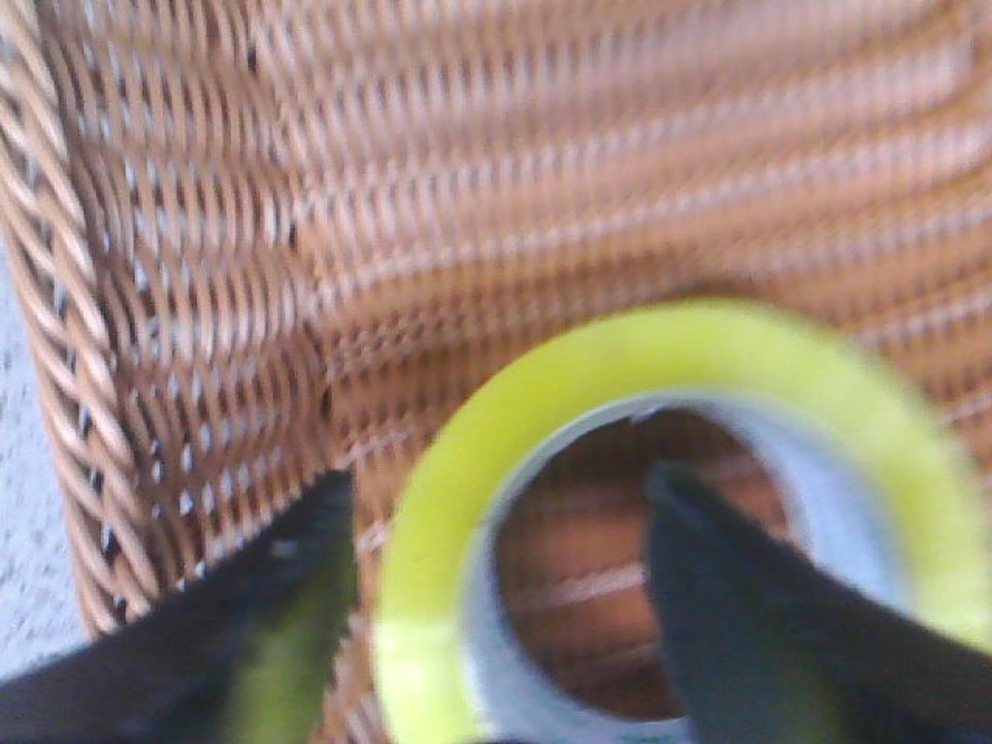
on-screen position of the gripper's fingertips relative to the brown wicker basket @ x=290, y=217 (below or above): Below
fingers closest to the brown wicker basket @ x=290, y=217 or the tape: The tape
